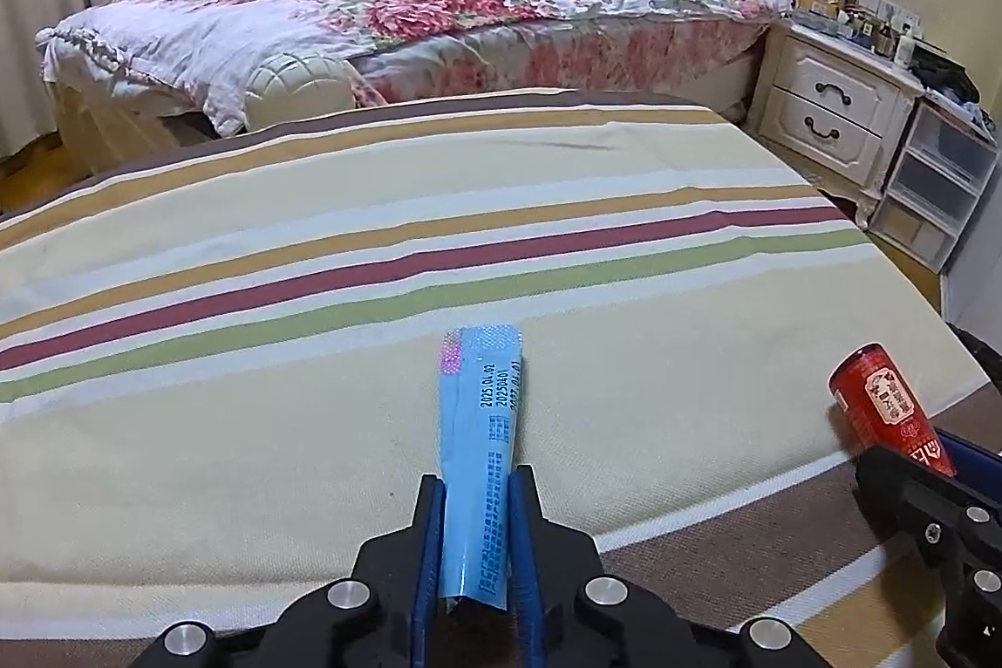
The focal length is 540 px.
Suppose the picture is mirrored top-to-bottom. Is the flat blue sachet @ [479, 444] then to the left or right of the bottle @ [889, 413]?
left

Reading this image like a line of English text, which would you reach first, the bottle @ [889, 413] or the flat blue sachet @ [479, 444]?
the flat blue sachet

